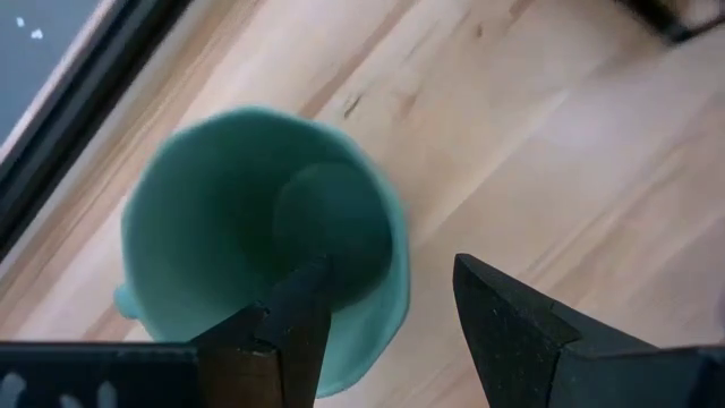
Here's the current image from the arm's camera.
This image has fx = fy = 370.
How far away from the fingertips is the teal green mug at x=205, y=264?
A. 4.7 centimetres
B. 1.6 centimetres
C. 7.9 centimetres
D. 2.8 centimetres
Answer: C
